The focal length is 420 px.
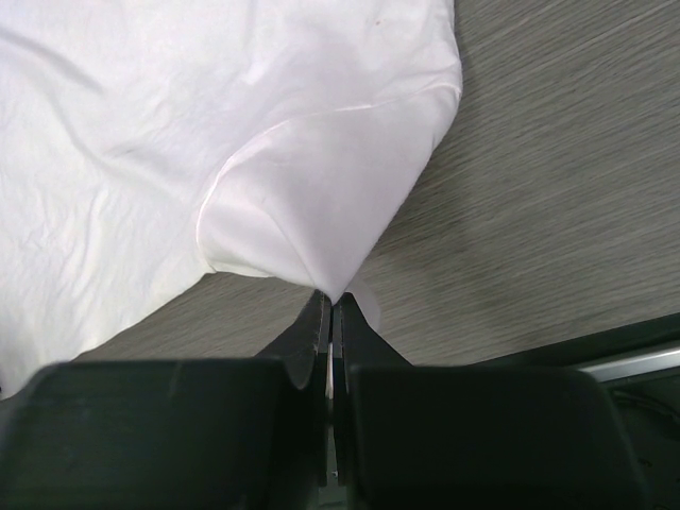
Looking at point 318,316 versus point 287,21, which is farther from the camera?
point 287,21

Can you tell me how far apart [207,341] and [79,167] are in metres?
0.208

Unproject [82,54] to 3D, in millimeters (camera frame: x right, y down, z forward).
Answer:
(-233, -179, 370)

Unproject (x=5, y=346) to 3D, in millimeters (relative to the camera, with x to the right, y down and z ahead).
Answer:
(-377, 104, 462)

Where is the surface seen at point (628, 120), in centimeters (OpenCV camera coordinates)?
(15.4, -7.2, 22.0)

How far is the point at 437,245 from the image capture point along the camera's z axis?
267 mm

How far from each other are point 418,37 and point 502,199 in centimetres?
11.1

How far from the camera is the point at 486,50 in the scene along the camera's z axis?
0.243 meters

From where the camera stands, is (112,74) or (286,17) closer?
(286,17)

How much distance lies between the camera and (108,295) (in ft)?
1.276

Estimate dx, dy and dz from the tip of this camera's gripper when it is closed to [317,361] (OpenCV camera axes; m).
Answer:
(-0.002, 0.004, -0.065)

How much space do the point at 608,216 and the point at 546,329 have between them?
0.073m

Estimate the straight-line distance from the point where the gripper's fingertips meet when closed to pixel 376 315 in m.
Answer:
0.140

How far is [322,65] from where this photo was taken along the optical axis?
282mm

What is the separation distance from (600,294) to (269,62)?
10.41 inches

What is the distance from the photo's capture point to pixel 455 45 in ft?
0.798

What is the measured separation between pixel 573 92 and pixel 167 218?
0.308 m

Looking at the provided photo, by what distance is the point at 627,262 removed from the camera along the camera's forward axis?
227 mm

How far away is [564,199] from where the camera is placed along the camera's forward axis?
0.236 meters

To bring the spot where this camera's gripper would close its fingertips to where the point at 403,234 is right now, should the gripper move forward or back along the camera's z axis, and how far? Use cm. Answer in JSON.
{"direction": "forward", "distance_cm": 12.5}

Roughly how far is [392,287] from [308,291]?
0.064m

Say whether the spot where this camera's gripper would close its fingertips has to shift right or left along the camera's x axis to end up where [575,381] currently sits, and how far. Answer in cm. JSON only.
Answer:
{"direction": "right", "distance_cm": 2.2}

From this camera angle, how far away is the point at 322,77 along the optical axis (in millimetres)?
282

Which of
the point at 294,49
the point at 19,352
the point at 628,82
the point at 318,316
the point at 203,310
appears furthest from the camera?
the point at 19,352

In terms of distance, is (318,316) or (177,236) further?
(177,236)

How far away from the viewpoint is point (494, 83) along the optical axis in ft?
0.799

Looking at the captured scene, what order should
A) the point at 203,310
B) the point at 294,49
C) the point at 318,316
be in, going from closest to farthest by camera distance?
the point at 318,316
the point at 294,49
the point at 203,310
